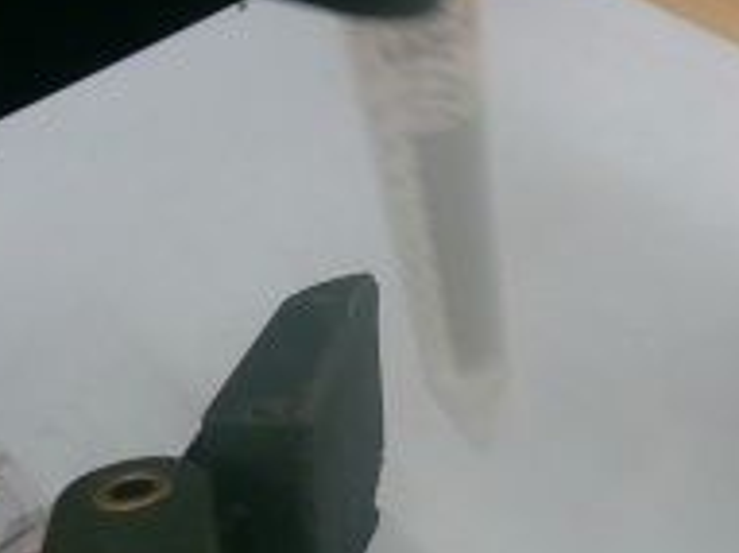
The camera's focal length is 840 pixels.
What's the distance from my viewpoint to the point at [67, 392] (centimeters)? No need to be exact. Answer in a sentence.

The distance from the camera to the point at [67, 392] is 27 cm.

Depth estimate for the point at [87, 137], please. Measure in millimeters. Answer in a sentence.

Looking through the camera, the point at [87, 137] is about 357 mm away.

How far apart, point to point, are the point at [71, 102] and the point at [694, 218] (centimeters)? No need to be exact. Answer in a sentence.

The point at [694, 218] lies at a distance from the point at [71, 102] of about 25 cm.

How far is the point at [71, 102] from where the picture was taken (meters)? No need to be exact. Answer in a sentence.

The distance between the lens and the point at [71, 102] is 0.37 m.

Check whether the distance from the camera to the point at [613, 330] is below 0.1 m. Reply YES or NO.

NO

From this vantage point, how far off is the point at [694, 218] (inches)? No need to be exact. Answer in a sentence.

From where the picture was taken, the point at [694, 218] is about 11 in away.

